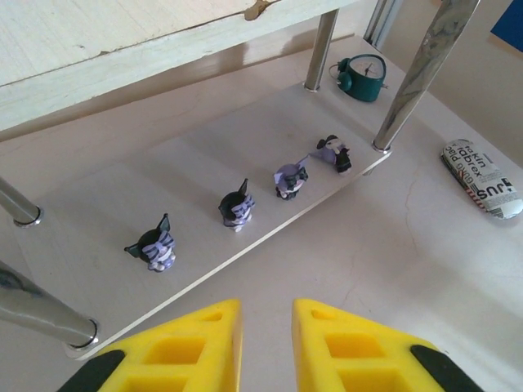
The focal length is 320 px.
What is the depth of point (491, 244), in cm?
50.3
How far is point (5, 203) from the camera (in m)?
0.330
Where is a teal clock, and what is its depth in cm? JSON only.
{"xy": [363, 77], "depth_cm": 61.3}
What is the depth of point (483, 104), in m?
0.683
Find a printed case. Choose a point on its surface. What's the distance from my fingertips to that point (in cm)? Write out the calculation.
Where the fingertips would meet: pixel (267, 315), depth ≈ 9.4 cm
Printed case: pixel (481, 177), depth ≈ 53.4 cm
Ahead = object depth - fingertip depth = 53.4 - 9.4 = 44.0 cm
Right of the fingertips ≈ 36.7 cm
Down from the fingertips ≈ -6.5 cm
Distance = √(ahead² + right² + down²) = √(44.0² + 36.7² + (-6.5)²) = 57.7 cm
